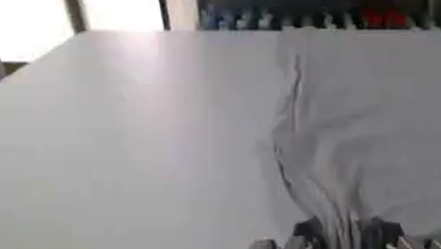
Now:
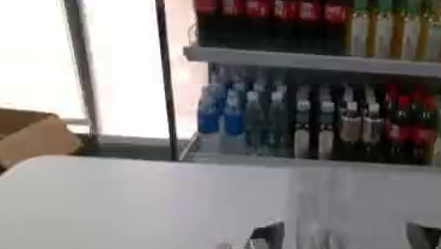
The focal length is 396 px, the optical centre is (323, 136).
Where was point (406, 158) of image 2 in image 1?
hidden
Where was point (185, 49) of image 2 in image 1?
out of view
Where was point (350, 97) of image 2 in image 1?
[330, 21]
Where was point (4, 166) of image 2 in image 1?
hidden
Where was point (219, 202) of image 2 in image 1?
[229, 46]
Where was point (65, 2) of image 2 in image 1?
out of view
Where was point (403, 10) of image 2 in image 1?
out of view
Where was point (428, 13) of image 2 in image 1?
out of view
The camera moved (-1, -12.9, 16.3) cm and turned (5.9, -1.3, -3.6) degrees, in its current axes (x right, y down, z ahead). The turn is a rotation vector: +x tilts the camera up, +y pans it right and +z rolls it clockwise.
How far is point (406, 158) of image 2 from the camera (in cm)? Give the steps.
Match in image 1: hidden, so can't triangulate
Depth by eye: about 125.6 cm
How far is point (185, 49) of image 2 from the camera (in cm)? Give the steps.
Match in image 1: out of view, so can't triangulate
Depth by eye: about 111.3 cm
